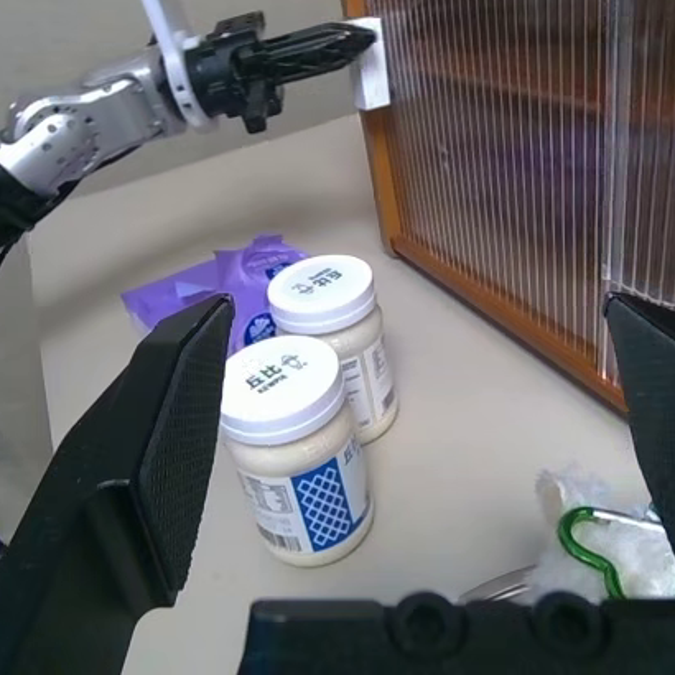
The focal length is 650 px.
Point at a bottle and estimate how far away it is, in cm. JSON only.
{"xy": [287, 423], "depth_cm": 25.8}
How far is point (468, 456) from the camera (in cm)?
34.5
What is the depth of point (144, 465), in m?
0.069
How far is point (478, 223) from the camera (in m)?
0.411
